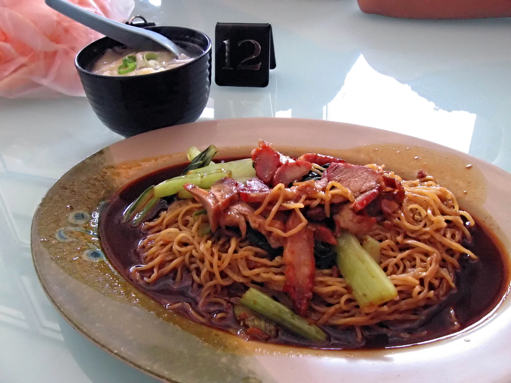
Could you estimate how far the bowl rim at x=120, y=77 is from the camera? Approximately 405 millimetres
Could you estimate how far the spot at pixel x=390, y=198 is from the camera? Approximately 372 millimetres
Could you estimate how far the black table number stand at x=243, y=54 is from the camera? Approximately 544 millimetres
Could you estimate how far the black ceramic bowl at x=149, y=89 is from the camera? Approximately 416 millimetres
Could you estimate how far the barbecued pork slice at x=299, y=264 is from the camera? Approximately 341 millimetres
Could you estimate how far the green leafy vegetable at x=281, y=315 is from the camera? Approximately 325 millimetres
